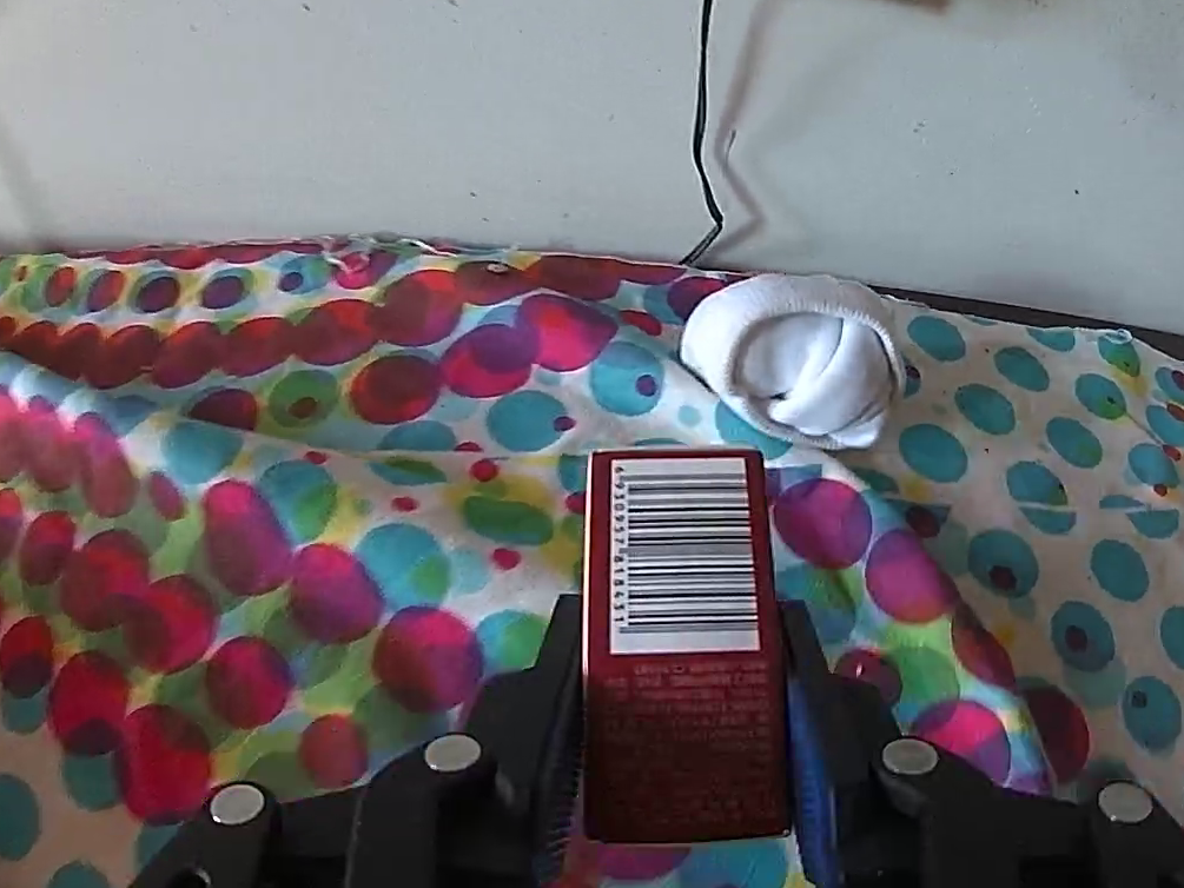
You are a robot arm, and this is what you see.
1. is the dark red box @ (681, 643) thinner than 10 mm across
No.
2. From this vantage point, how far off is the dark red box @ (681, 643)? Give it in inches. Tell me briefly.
The dark red box @ (681, 643) has a depth from the camera of 3.9 in.
